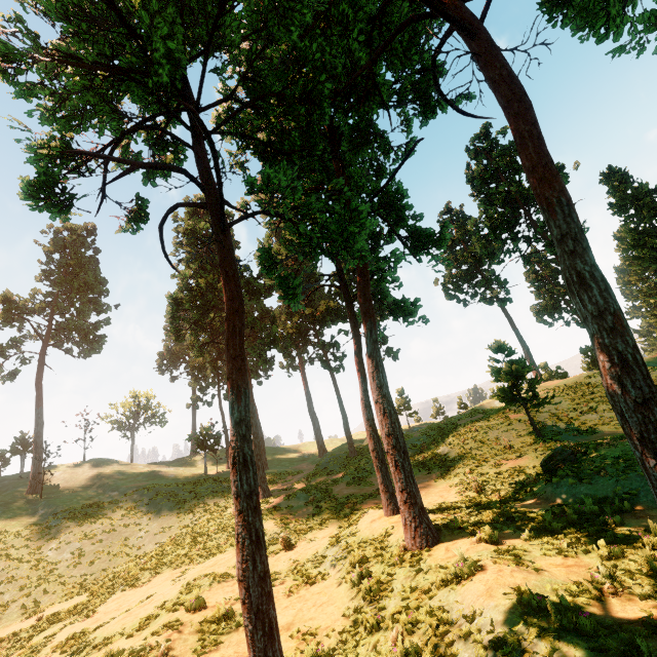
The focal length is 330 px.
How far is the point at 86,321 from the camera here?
4378cm

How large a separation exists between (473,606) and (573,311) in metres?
52.6

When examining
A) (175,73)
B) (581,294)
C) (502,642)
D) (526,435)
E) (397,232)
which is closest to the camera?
(502,642)

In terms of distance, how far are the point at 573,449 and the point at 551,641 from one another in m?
11.6

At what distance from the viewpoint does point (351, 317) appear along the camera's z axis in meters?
17.5

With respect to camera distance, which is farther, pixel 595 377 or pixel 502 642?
pixel 595 377

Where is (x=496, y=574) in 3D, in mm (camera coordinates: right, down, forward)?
(3692, 5409, 7227)

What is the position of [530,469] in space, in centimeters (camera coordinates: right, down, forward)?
(961, 672, 1565)

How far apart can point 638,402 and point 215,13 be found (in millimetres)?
13397

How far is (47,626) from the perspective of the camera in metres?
16.0

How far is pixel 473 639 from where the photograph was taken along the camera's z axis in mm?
5895

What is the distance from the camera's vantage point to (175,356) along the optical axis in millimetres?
59156

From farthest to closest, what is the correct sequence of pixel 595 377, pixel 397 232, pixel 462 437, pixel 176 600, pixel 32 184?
pixel 595 377
pixel 462 437
pixel 397 232
pixel 176 600
pixel 32 184

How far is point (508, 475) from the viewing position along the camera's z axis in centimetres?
1570

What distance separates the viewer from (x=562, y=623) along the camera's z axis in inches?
205

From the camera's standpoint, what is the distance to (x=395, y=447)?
37.5ft

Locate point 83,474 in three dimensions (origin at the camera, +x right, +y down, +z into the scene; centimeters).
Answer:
(-2942, 1758, 3947)

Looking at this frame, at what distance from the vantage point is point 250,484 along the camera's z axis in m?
6.66

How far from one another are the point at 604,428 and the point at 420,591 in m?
18.3

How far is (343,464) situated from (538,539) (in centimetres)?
2329

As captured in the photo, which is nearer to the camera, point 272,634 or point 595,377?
point 272,634

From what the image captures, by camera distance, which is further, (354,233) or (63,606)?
(63,606)

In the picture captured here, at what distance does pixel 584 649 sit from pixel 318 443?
38.3m
